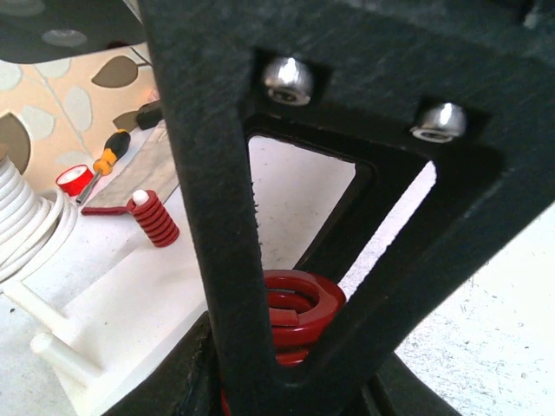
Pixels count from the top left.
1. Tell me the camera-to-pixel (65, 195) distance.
46.5 centimeters.
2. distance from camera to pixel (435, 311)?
23.0 centimeters.
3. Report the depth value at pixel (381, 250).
28.1 centimeters.
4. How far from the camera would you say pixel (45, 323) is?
28.0 centimeters.
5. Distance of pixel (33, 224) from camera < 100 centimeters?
Yes.
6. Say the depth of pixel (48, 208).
42.4 centimeters.
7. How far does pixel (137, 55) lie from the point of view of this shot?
66.8 centimeters.
